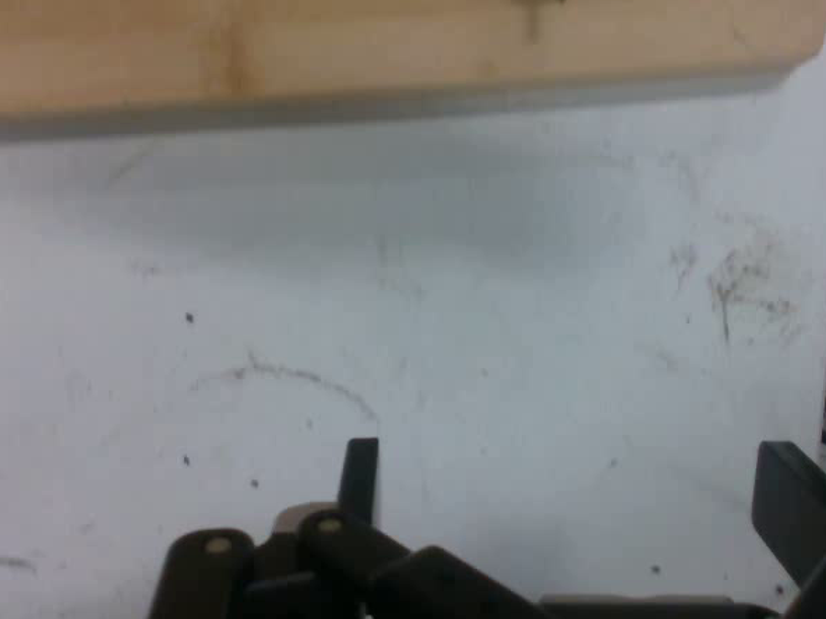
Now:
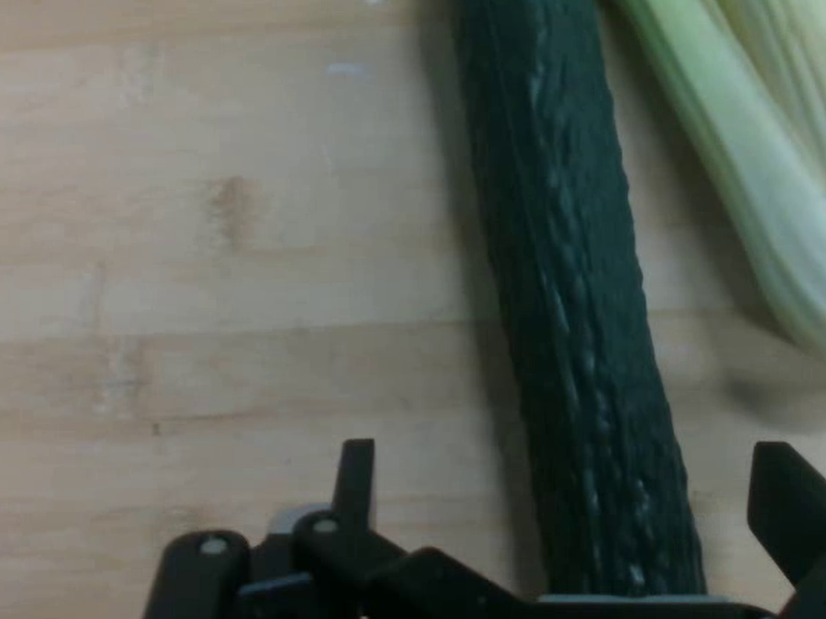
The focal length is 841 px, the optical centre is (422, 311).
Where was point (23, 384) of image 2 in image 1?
out of view
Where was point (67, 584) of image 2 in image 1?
out of view
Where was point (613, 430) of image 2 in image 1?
out of view
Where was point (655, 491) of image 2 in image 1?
out of view
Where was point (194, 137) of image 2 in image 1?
out of view
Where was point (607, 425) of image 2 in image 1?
out of view
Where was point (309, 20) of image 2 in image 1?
out of view
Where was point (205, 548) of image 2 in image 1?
on the gripper
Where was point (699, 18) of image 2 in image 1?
out of view
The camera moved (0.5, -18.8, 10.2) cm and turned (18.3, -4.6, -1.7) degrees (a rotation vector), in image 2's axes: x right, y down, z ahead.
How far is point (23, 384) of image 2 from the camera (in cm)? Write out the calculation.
Match in image 1: out of view, so can't triangulate
Estimated depth ≈ 23.6 cm
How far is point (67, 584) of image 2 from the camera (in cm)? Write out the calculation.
Match in image 1: out of view, so can't triangulate
Estimated depth ≈ 22.2 cm
